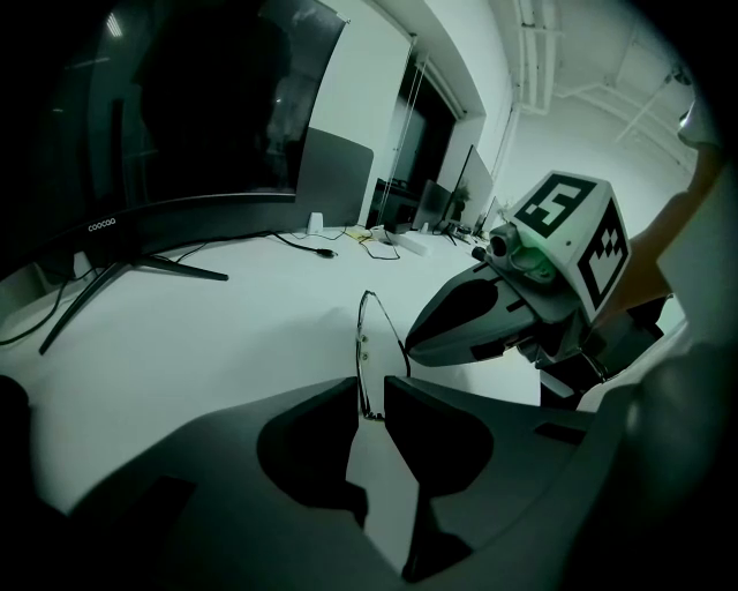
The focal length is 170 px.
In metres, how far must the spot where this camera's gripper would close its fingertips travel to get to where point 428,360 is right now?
0.05

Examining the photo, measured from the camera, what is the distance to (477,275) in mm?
155

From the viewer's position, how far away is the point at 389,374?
0.18 m

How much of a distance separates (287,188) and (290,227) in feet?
0.50

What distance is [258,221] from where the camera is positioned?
1.122ft

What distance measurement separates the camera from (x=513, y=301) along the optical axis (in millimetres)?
107

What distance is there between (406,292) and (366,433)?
249mm

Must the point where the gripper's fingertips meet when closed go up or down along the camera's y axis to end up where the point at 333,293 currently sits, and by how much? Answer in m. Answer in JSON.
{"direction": "up", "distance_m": 0.057}

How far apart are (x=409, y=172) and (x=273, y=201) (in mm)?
1397

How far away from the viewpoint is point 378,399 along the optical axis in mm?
156

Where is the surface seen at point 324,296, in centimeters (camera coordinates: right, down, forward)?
(-7.1, 0.0, 26.0)

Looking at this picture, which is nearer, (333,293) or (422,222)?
(333,293)

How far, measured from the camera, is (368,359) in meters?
0.19

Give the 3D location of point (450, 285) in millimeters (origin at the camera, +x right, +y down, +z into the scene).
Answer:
(83, -11, 173)

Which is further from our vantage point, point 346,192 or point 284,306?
point 346,192

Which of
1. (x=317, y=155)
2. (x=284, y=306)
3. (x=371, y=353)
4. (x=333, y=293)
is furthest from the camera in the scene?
(x=317, y=155)

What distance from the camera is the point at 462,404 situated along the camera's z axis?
0.06 metres

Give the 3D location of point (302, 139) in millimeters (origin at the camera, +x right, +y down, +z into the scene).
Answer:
(-119, -272, 230)

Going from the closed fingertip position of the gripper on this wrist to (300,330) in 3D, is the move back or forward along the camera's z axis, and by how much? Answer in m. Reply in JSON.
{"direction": "forward", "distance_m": 0.088}

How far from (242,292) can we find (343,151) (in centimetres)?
40.5

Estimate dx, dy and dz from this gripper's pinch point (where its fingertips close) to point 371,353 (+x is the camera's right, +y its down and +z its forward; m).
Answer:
(-0.007, 0.015, 0.089)

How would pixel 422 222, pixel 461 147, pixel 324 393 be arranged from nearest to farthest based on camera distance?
pixel 324 393, pixel 422 222, pixel 461 147

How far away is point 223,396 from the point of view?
11.3 cm

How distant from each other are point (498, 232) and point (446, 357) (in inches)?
4.38

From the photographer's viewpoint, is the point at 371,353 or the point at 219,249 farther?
the point at 219,249

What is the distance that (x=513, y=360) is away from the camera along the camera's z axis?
0.783 feet

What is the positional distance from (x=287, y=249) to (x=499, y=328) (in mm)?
385
